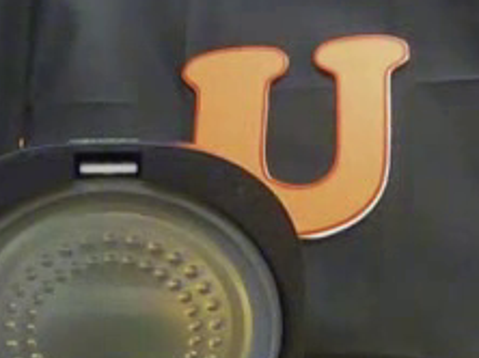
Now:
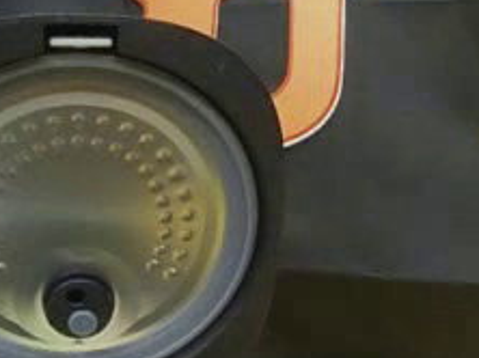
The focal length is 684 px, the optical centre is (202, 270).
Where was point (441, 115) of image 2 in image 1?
out of view
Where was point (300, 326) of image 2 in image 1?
out of view
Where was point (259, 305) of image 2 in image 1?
out of view
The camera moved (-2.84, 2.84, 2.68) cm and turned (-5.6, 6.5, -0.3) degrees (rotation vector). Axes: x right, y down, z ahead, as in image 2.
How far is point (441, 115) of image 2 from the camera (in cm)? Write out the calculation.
Match in image 1: out of view, so can't triangulate
Depth by eye ≈ 71.6 cm
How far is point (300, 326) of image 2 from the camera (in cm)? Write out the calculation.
Match in image 1: out of view, so can't triangulate
Depth by eye ≈ 81.4 cm
